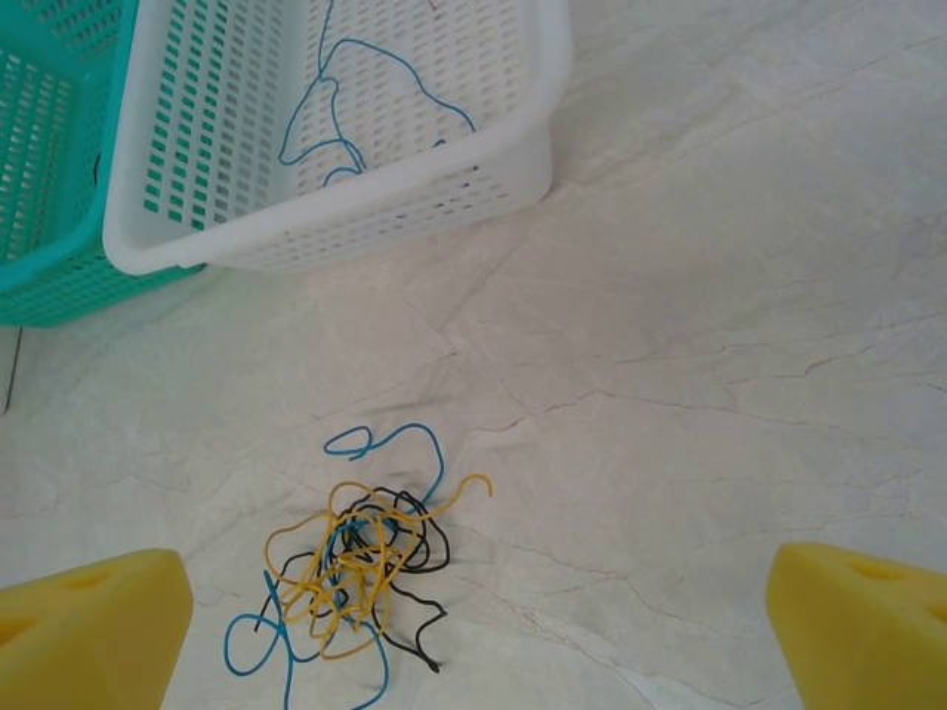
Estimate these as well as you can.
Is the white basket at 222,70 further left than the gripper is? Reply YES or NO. YES
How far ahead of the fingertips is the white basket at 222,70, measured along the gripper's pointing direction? Roughly 38.1 centimeters ahead of the tips.
